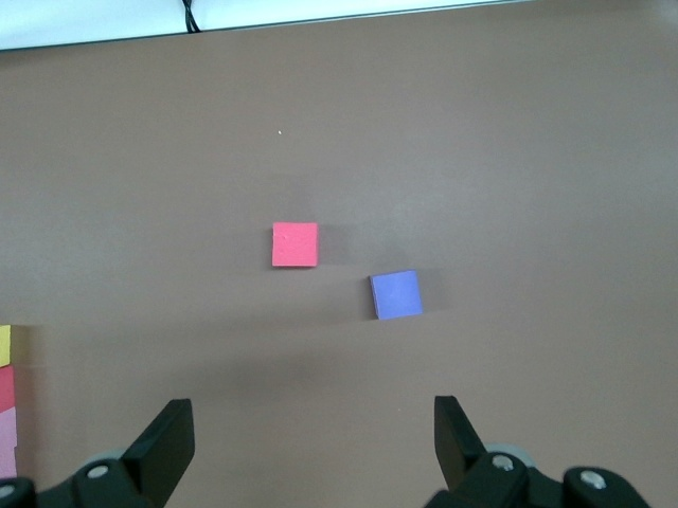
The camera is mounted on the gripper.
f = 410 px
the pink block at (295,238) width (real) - 2.3 inches
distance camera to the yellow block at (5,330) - 23.8 inches
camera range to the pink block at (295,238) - 21.9 inches
